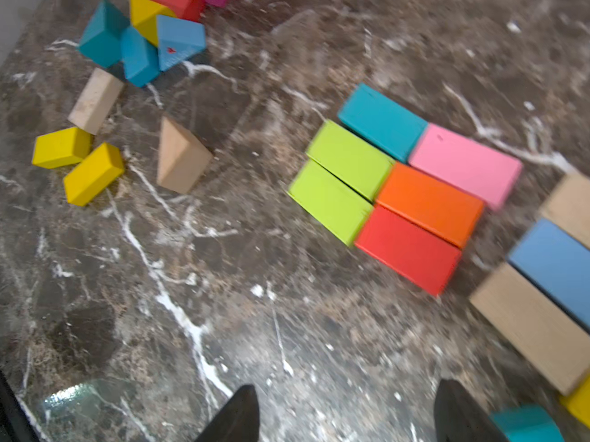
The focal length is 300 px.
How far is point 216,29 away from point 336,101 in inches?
6.20

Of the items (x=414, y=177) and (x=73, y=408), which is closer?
(x=414, y=177)

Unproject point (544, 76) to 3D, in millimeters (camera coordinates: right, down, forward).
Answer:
(161, -88, 172)

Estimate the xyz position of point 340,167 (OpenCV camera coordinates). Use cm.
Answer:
(3.3, -3.5, 20.9)

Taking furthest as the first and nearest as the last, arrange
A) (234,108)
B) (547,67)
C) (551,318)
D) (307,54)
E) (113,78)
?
1. (113,78)
2. (234,108)
3. (307,54)
4. (547,67)
5. (551,318)

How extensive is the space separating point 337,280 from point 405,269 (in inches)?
2.03

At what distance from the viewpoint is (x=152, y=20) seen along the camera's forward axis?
12.50 inches

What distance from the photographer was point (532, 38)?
17.9cm

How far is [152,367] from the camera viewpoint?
268mm

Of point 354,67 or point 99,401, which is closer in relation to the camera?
point 354,67

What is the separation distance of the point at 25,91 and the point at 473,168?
1.735 feet

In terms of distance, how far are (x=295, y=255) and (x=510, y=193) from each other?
15.1 centimetres

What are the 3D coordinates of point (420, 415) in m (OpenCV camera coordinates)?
(0.075, 0.108, 0.170)

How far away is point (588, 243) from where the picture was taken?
0.442 ft

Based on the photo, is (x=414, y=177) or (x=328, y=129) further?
(x=328, y=129)

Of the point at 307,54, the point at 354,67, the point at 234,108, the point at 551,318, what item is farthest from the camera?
the point at 234,108

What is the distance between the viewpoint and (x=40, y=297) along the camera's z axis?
13.70 inches

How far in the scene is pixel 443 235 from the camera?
16.9 cm

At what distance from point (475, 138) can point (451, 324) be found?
0.114 m

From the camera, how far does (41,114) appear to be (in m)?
0.418

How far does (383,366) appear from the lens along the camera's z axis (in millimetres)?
185

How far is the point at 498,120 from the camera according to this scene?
0.590 feet

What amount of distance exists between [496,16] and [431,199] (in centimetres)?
13.6
